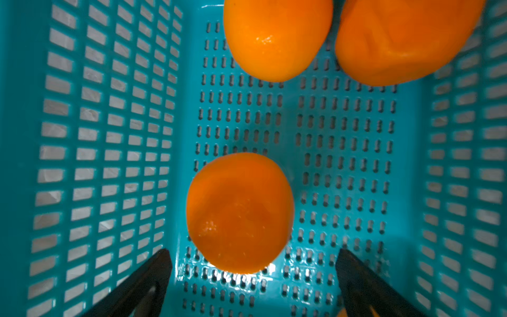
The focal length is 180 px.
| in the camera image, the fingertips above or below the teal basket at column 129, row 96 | below |
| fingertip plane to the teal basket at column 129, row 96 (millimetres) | 63 |
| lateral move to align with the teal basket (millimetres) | 85 left |
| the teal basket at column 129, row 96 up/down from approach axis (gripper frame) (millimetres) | 69 up |
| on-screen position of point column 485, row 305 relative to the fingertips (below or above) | below |
